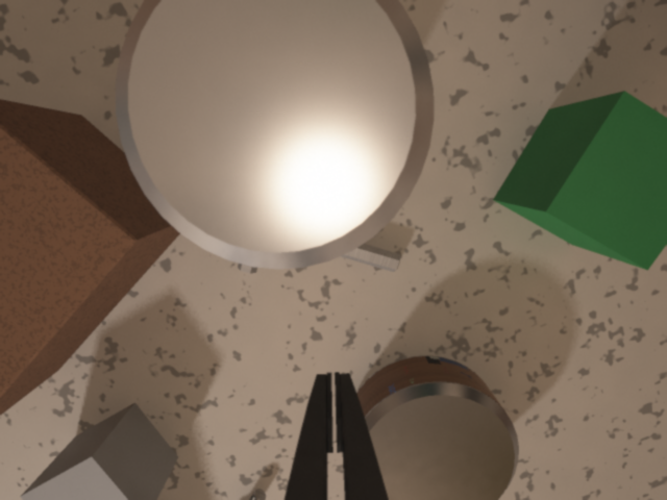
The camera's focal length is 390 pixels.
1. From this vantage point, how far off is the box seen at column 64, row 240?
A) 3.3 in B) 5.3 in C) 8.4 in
B
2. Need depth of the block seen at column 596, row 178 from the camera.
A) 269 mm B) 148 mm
B
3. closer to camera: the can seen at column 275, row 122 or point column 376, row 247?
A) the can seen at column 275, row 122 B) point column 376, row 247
A
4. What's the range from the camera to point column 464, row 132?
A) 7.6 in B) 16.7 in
A
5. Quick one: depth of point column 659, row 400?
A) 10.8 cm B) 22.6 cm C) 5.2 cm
B
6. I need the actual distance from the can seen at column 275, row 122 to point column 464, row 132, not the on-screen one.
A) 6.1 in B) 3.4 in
A
